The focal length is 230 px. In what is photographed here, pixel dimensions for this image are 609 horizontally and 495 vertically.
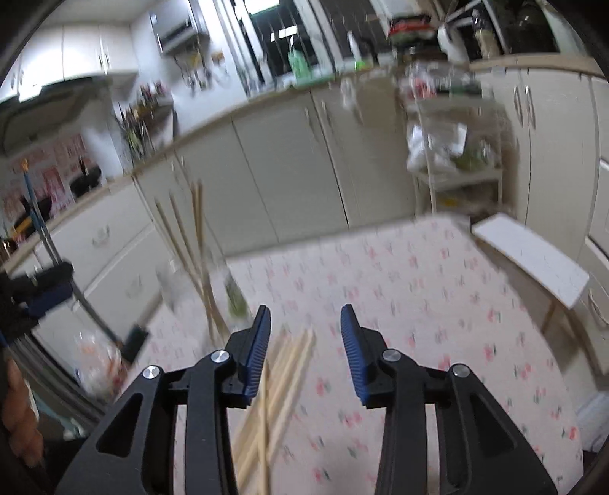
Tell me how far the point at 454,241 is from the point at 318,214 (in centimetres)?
88.4

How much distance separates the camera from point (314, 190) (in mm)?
1062

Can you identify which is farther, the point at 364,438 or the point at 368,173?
the point at 368,173

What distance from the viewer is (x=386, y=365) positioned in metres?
0.07

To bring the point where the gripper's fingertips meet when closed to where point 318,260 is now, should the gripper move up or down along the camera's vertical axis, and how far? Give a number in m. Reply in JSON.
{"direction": "up", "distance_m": 0.029}

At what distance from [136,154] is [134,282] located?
108.0 centimetres

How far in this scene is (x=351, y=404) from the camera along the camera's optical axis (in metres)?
0.17

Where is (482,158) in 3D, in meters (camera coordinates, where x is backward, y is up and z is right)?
(-0.592, 0.339, 0.614)

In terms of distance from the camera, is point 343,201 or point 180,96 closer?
point 343,201

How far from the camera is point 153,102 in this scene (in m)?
1.15

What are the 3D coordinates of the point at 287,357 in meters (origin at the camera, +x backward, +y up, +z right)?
(-0.233, -0.108, -0.020)

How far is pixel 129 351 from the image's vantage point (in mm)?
650

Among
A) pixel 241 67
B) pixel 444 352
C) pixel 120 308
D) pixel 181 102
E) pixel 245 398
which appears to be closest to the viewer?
pixel 245 398

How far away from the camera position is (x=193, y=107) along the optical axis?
1310 millimetres

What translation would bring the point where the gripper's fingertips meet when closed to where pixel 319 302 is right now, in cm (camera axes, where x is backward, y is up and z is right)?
(-16.0, -2.2, 1.5)

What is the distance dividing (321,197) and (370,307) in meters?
0.89

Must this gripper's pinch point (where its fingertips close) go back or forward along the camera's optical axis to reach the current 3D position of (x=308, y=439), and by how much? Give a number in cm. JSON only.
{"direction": "forward", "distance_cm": 2.2}

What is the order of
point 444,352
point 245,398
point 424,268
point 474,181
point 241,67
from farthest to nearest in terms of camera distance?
1. point 241,67
2. point 474,181
3. point 424,268
4. point 444,352
5. point 245,398

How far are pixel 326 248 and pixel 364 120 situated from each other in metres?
0.65

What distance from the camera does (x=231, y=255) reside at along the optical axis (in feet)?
4.46

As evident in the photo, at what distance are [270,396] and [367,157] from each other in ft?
3.15

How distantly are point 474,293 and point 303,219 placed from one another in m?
1.00

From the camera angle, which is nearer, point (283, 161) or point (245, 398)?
point (245, 398)

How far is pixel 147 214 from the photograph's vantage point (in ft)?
3.94

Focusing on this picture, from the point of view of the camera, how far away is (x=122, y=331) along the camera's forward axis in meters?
0.89

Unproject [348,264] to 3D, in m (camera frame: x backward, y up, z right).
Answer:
(-0.330, -0.012, 0.060)

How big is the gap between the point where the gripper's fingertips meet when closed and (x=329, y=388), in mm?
106
